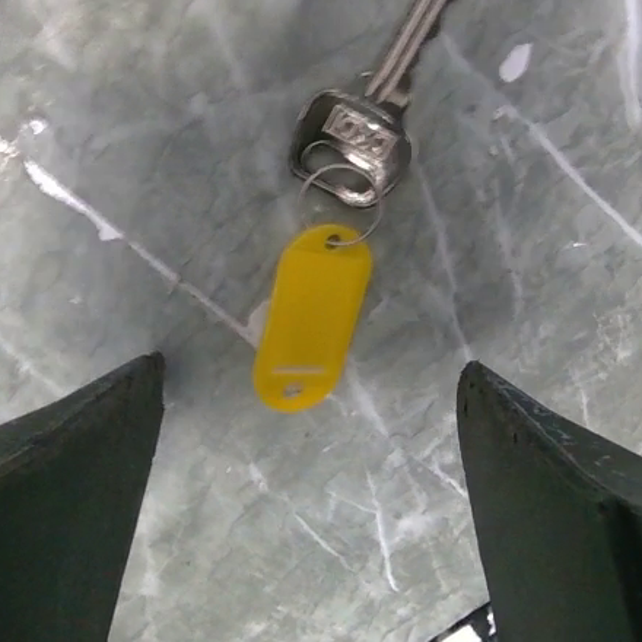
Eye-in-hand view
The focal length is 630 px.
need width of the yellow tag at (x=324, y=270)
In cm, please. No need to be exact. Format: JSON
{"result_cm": 2}
